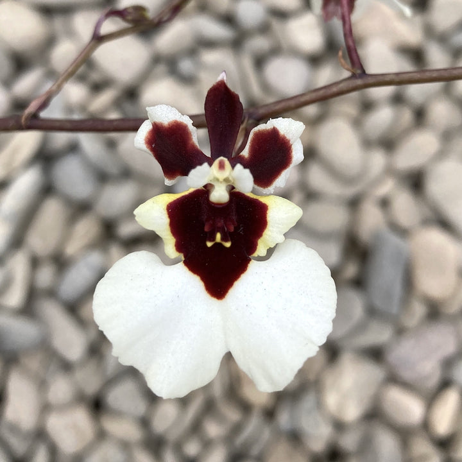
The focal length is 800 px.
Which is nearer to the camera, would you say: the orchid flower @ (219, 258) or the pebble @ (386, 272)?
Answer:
orchid flower
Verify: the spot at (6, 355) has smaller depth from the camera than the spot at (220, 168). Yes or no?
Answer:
no
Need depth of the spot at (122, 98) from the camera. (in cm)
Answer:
19
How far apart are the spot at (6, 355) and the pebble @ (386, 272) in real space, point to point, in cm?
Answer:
9
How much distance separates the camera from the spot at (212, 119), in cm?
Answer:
10
